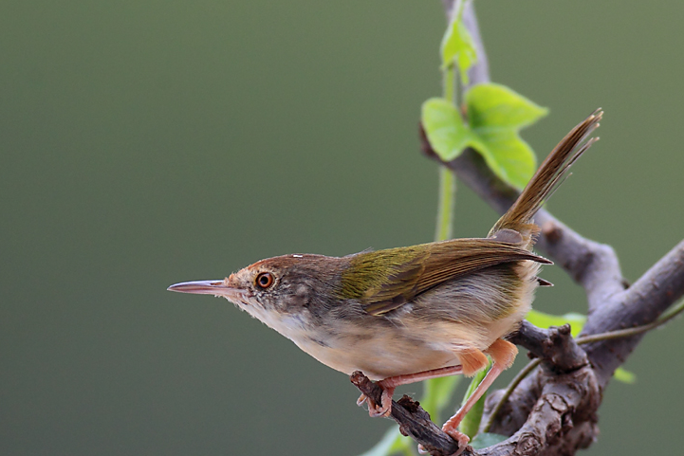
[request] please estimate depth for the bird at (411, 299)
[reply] 23.4cm, roughly.
